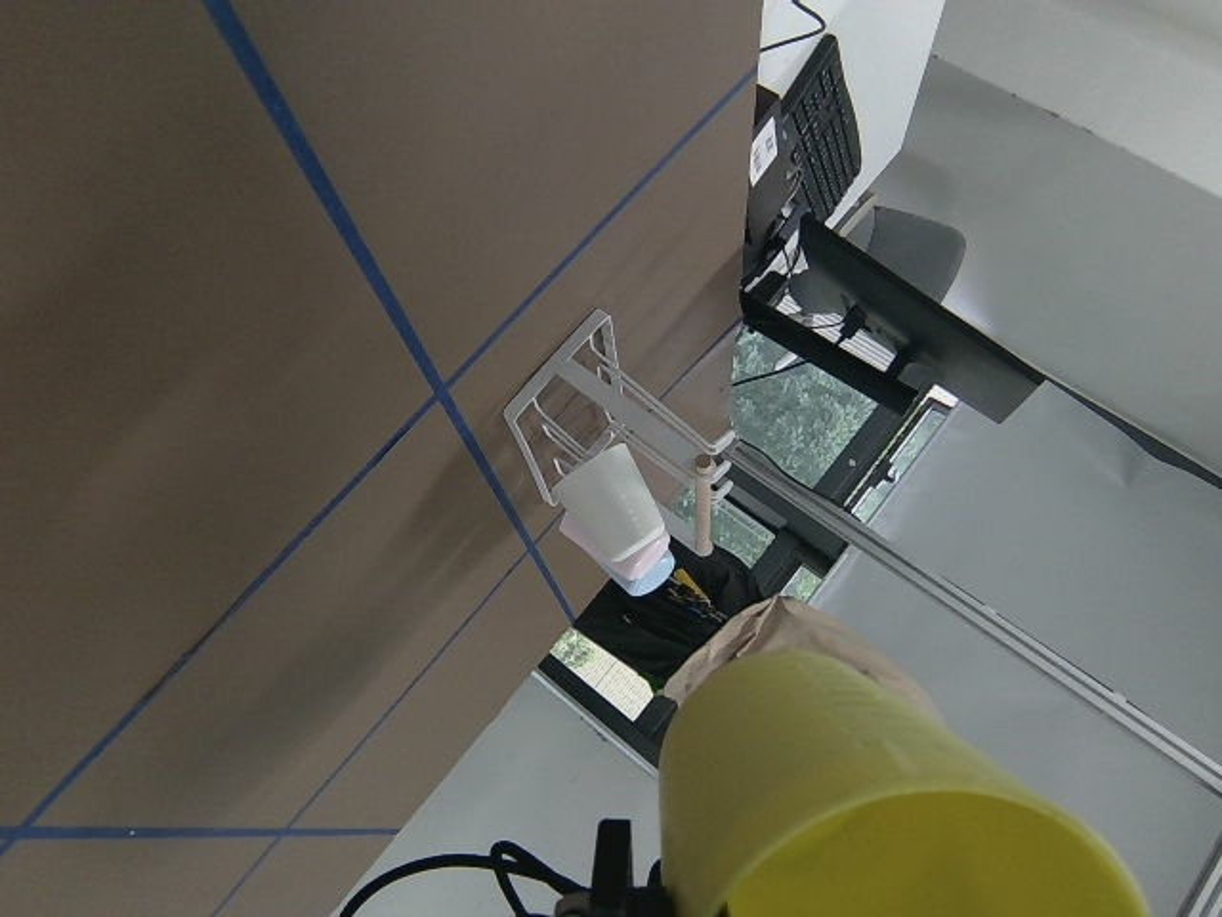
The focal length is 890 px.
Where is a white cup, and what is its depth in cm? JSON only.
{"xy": [604, 495], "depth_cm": 73.3}
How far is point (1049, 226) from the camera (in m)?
2.38
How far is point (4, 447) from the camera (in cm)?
39.0
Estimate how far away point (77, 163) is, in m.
0.34
